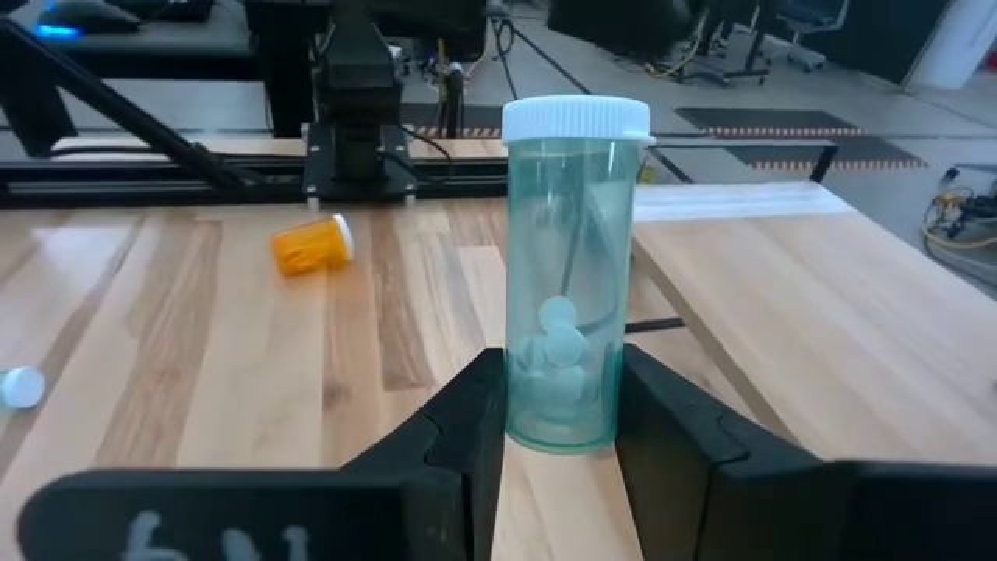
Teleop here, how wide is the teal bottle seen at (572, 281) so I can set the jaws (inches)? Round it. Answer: It's about 1 in across.
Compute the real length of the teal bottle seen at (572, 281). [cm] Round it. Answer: Looks like 7 cm.
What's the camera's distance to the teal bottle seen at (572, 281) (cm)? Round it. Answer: About 9 cm.
